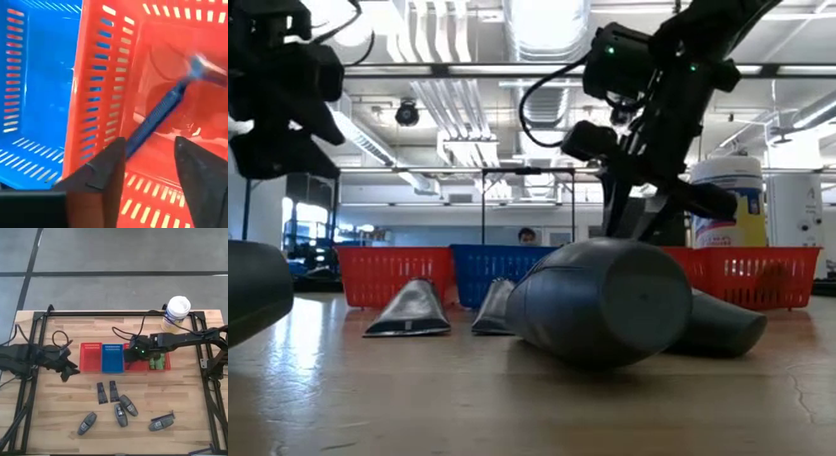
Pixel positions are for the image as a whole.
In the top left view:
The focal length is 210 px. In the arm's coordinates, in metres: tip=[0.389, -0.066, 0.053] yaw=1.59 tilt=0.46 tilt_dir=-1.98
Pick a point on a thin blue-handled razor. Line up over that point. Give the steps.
Thin blue-handled razor: at (177, 95)
Spot straight below the gripper: (178, 125)
Error right in the image ≈ -0.001 m
Error up in the image ≈ 0.023 m
Image right, in the arm's axes = (cos(yaw), sin(yaw)) = (cos(1.59), sin(1.59)) = (-0.019, 1.000)
Image up, in the arm's axes = (-sin(yaw), cos(yaw)) = (-1.000, -0.019)
Move = error right × image right + error up × image up = -0.001 × (-0.019, 1.000) + 0.023 × (-1.000, -0.019) = (-0.023, -0.001) m
Goal = tip + move = (0.389, -0.066) + (-0.023, -0.001) = (0.366, -0.067) m
Distance to move = √((-0.023)² + (-0.001)²) = 0.023 m
Lined up before moving (within 0.02 m)? 0.023 ≥ 0.02, so no
